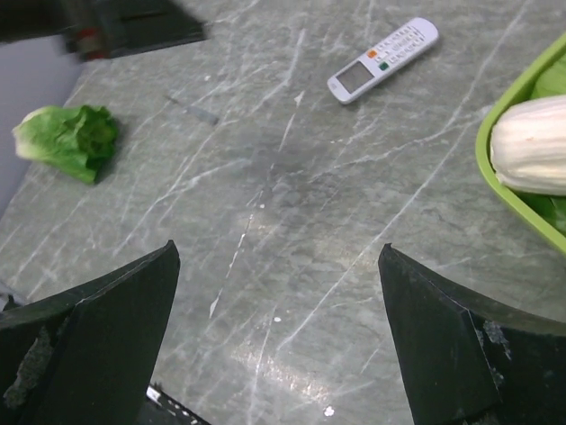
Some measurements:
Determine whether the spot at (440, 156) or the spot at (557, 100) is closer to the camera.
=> The spot at (557, 100).
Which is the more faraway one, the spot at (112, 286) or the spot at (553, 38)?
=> The spot at (553, 38).
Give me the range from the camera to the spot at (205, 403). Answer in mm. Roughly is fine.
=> 404 millimetres.
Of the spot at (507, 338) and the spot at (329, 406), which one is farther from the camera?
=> The spot at (329, 406).
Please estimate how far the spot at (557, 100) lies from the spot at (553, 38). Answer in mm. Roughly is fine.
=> 210 millimetres.
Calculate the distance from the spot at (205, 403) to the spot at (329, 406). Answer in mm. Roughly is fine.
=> 146 millimetres.
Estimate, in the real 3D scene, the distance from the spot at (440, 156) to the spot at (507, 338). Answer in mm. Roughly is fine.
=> 369 millimetres.
